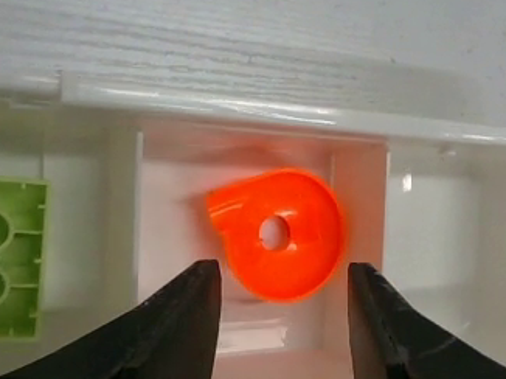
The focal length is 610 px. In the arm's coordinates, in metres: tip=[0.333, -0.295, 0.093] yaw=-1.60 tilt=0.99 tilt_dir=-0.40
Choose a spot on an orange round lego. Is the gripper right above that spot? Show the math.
Orange round lego: pixel (286, 271)
Spot straight below the gripper: (193, 255)
Offset right in the image ≈ 0.028 m
Offset up in the image ≈ -0.006 m
Image right, in the arm's axes = (cos(yaw), sin(yaw)) = (cos(-1.60), sin(-1.60)) = (-0.029, -1.000)
Image up, in the arm's axes = (-sin(yaw), cos(yaw)) = (1.000, -0.029)
Move = offset right * image right + offset up * image up = 0.028 * (-0.029, -1.000) + (-0.006) * (1.000, -0.029) = (-0.007, -0.028) m
Target = tip + move = (0.333, -0.295) + (-0.007, -0.028) = (0.326, -0.323) m
Length of the move = sqrt((-0.007)^2 + (-0.028)^2) = 0.029 m
Lined up (within 0.02 m)? 0.029 >= 0.02, so no
